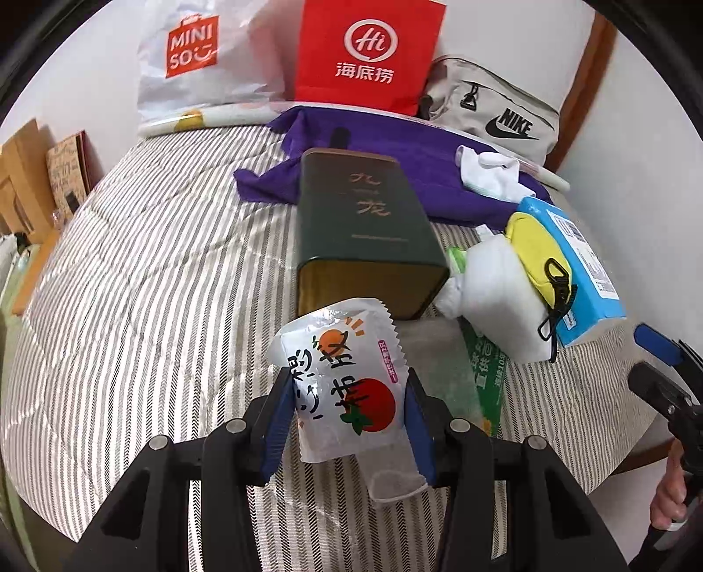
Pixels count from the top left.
### Order the point at x=248, y=472 and the snack packet at x=347, y=392 by distance to the camera: which is closest?
point at x=248, y=472

### 30 cm — is the dark tin at x=365, y=229 closer than that to the camera?
Yes

### In terms of distance to the camera, which is greater: the point at x=385, y=455 or the point at x=327, y=122?
point at x=327, y=122

### The point at x=347, y=86 or the point at x=534, y=162, farther from camera?
point at x=534, y=162

### Find which of the point at x=313, y=486 and the point at x=237, y=127 lies farther from the camera.
point at x=237, y=127

